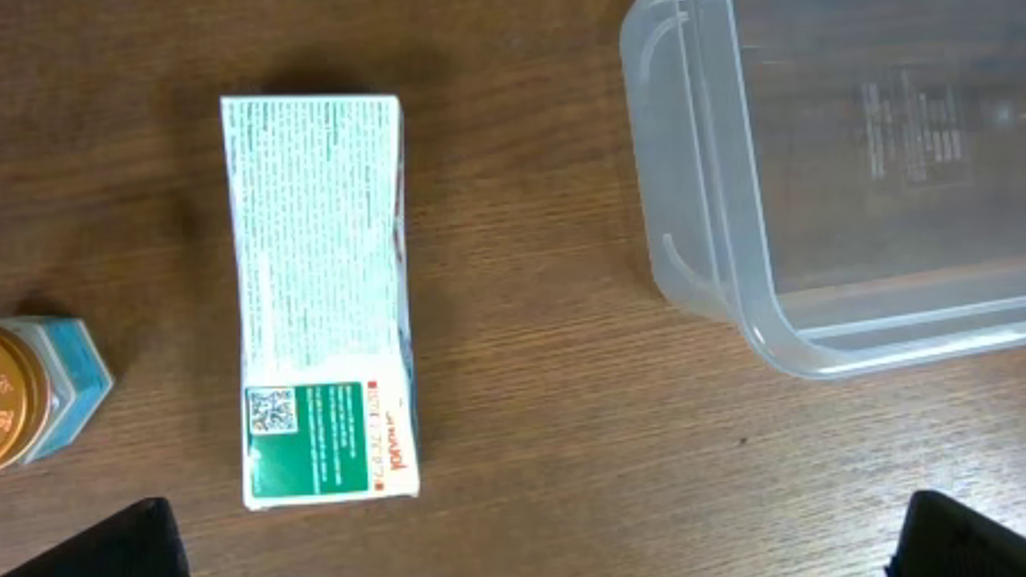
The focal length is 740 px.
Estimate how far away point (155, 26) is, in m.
0.236
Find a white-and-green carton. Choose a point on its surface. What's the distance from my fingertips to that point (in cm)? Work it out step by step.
Where the fingertips would meet: pixel (540, 536), depth ~ 9.5 cm
White-and-green carton: pixel (314, 146), depth ~ 21.3 cm
Forward = object depth - fingertip depth = 21.3 - 9.5 = 11.8 cm
Right of the fingertips ~ -6.7 cm
Down from the fingertips ~ -7.1 cm
Distance = sqrt(forward**2 + right**2 + down**2) = sqrt(11.8**2 + (-6.7)**2 + (-7.1)**2) = 15.3 cm
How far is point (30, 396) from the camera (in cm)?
18.2
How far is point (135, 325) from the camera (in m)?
0.234
